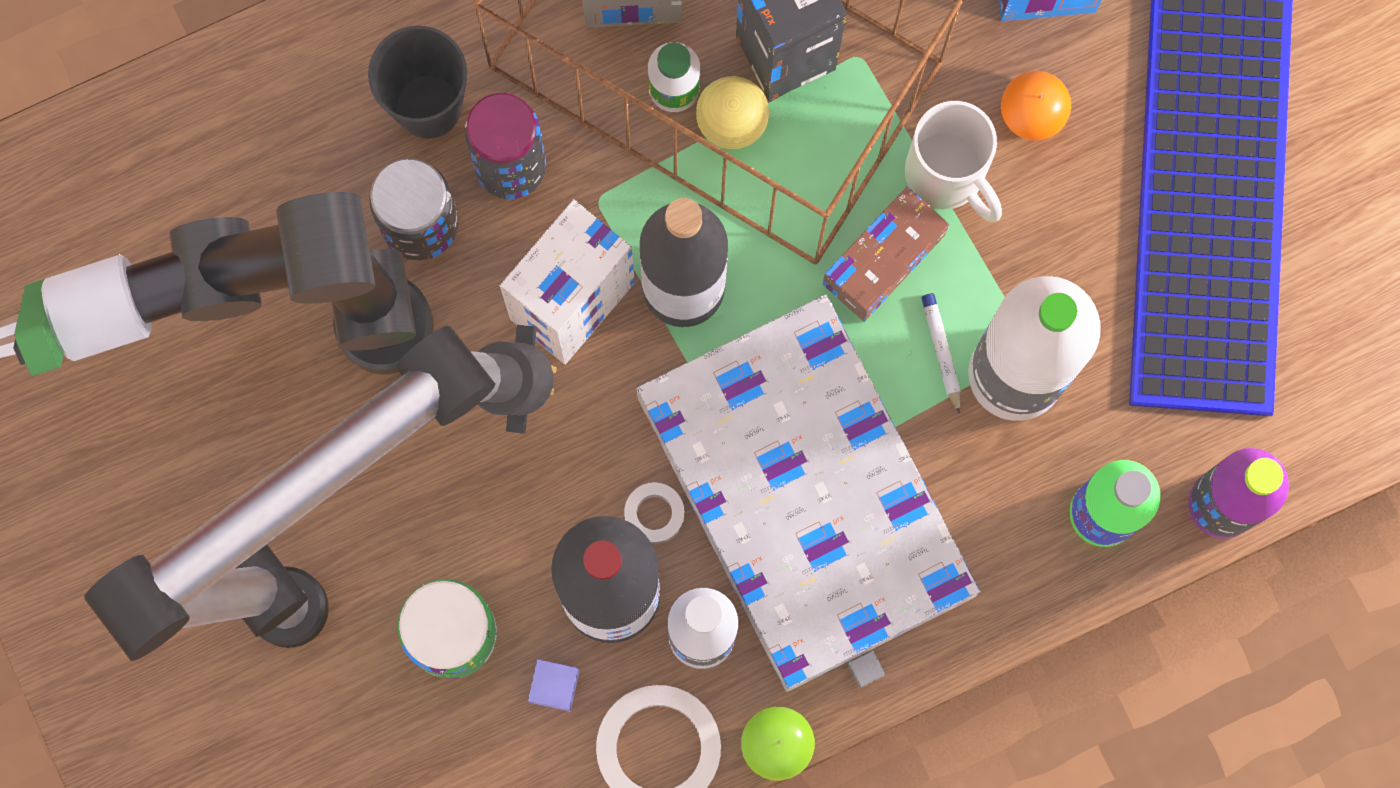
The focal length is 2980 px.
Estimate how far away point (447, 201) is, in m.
2.64
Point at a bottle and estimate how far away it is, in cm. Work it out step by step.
Location: (1033, 348)
Edges: (992, 318), (1073, 379)
Apparent size = sqrt((1073 - 992)^2 + (379 - 318)^2) = 101 px
True size: about 8.4 cm
Distance from the camera = focal length * true size / apparent size = 2980 * 8.4 / 101 = 247.8 cm
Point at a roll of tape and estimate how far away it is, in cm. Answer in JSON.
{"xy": [653, 700], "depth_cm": 265.0}
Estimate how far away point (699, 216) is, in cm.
243.6
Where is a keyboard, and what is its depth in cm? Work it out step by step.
Location: (1211, 206)
Edges: (1140, 200), (1282, 208)
Apparent size = sqrt((1282 - 1140)^2 + (208 - 200)^2) = 142 px
True size: about 13.0 cm
Distance from the camera = focal length * true size / apparent size = 2980 * 13.0 / 142 = 272.8 cm
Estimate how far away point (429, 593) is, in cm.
258.8
